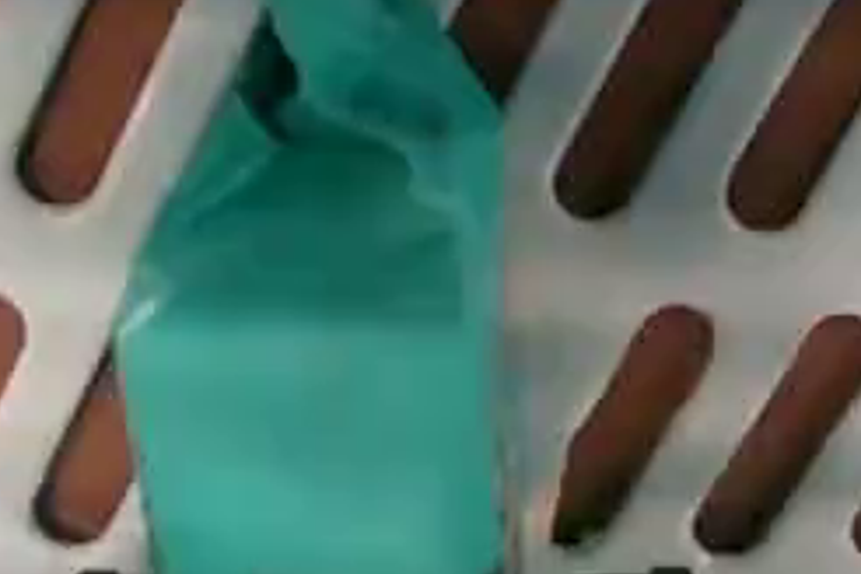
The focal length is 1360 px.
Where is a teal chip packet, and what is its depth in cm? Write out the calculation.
Pixel: (309, 316)
Edges: (141, 467), (498, 457)
Size in the image = sqrt((498 - 141)^2 + (467 - 457)^2) = 357 px
Physical size: about 3.4 cm
Distance from the camera = focal length * physical size / size in the image = 1360 * 3.4 / 357 = 13.0 cm
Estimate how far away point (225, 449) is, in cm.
12.7
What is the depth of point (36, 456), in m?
0.176
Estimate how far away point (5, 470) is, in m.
0.177
